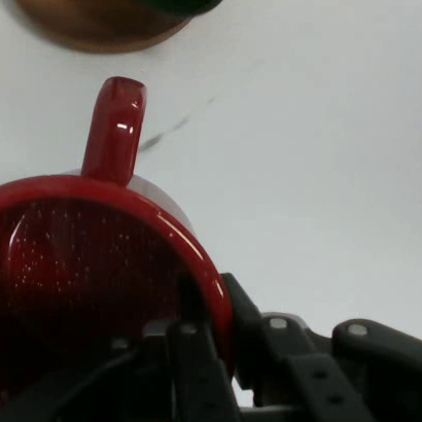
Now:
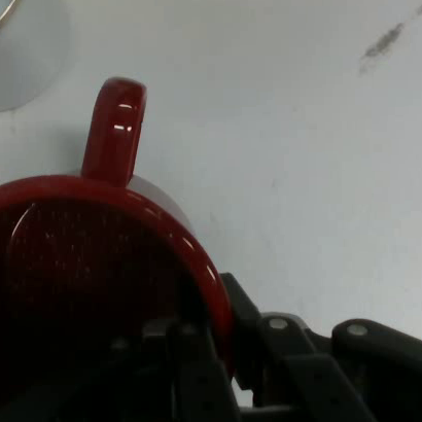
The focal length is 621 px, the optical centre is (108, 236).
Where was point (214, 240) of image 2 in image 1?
hidden
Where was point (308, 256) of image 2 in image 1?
hidden
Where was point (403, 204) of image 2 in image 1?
hidden
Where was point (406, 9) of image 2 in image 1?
[164, 125]
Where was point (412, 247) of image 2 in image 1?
hidden
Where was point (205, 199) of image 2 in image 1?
hidden
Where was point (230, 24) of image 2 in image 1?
[45, 111]
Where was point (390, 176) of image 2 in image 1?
hidden
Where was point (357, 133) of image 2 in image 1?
hidden
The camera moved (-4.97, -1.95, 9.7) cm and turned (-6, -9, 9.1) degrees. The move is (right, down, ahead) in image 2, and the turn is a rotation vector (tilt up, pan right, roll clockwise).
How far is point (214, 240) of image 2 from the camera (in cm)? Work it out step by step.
Same point in image 1: hidden, so can't triangulate
Depth by eye ≈ 27.8 cm
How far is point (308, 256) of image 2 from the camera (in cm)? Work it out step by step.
Same point in image 1: hidden, so can't triangulate
Depth by eye ≈ 27.1 cm
